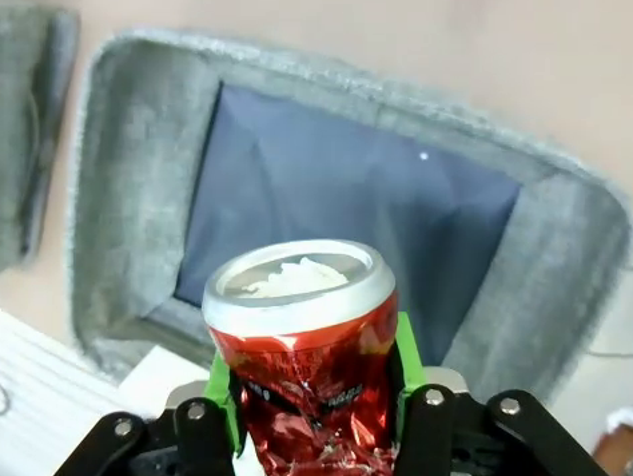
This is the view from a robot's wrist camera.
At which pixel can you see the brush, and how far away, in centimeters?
No brush in view, so I can't say.
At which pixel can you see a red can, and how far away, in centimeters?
<303, 353>, 11.5 cm
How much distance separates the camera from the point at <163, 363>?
Estimated at 31.1 cm.
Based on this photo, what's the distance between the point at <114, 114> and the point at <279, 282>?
18.6 cm
